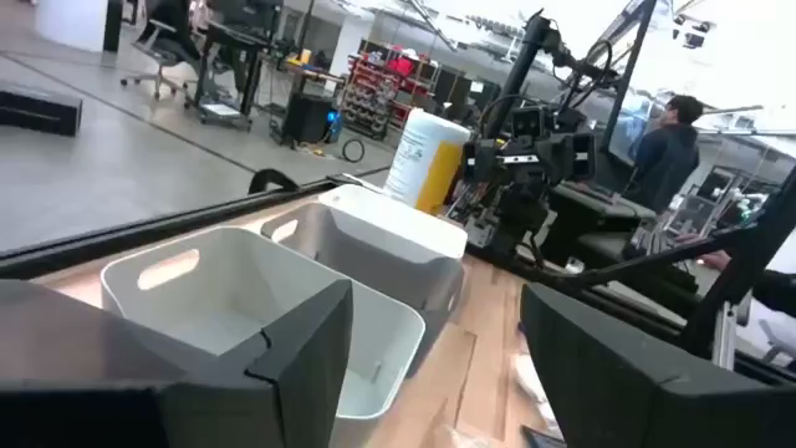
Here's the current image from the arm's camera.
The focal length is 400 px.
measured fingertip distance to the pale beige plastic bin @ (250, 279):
30.6 centimetres
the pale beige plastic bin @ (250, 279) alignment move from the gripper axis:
left by 15.1 centimetres, down by 11.8 centimetres
